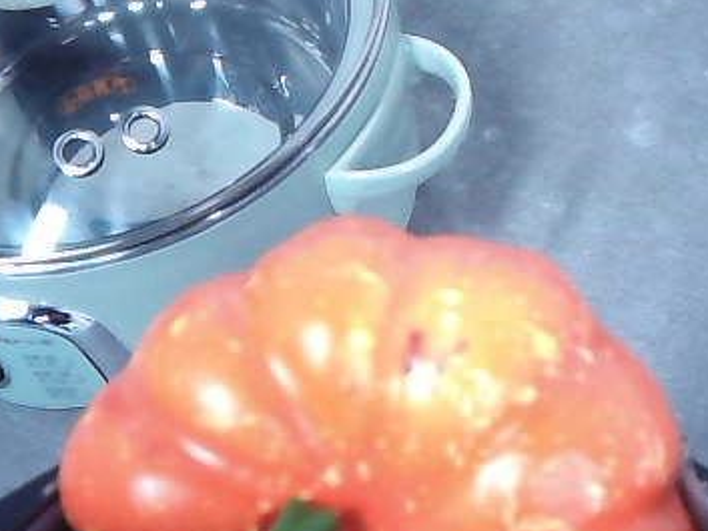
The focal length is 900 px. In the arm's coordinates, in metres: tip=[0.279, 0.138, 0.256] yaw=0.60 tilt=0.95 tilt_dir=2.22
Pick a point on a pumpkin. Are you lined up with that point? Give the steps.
Pumpkin: pixel (388, 525)
Spot straight below the gripper: (382, 476)
Offset right in the picture ≈ 0.003 m
Offset up in the picture ≈ -0.018 m
Picture right, in the arm's axes = (cos(yaw), sin(yaw)) = (cos(0.60), sin(0.60)) = (0.825, 0.565)
Picture up, in the arm's axes = (-sin(yaw), cos(yaw)) = (-0.565, 0.825)
Move = offset right * picture right + offset up * picture up = 0.003 * (0.825, 0.565) + (-0.018) * (-0.565, 0.825) = (0.013, -0.013) m
Goal = tip + move = (0.279, 0.138) + (0.013, -0.013) = (0.292, 0.125) m
Distance to move = sqrt(0.013^2 + (-0.013)^2) = 0.018 m
Lined up (within 0.02 m)? 0.018 < 0.02, so yes
